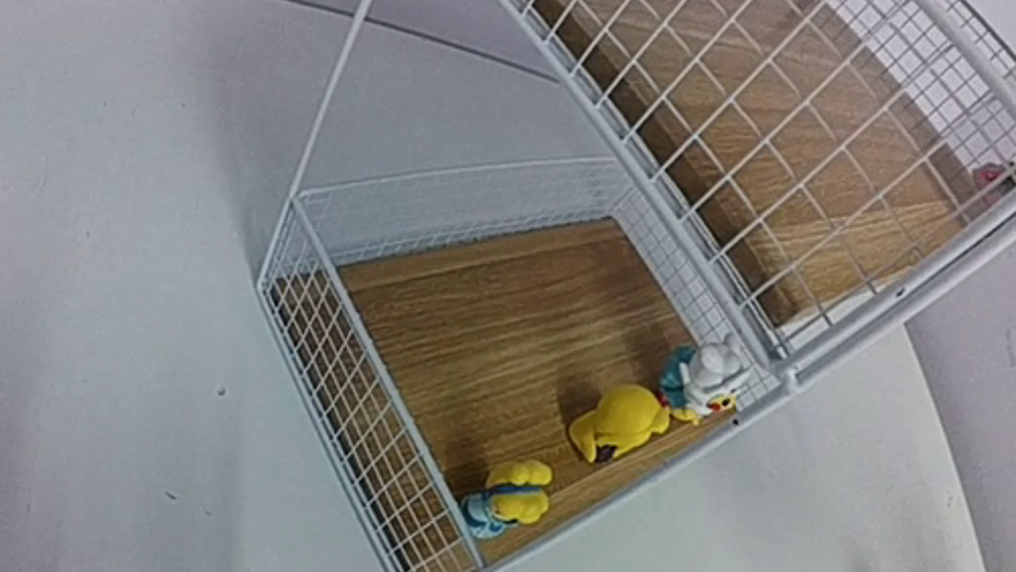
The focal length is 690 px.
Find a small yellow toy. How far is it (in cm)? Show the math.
Location: (627, 414)
Edges: (602, 398), (634, 448)
Size in pixels = sqrt((634 - 602)^2 + (448 - 398)^2) = 59 px
True size: about 3.3 cm
Distance from the camera = focal length * true size / size in pixels = 690 * 3.3 / 59 = 38.6 cm
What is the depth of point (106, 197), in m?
0.353
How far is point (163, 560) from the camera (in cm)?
28.5
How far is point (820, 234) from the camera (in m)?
0.172
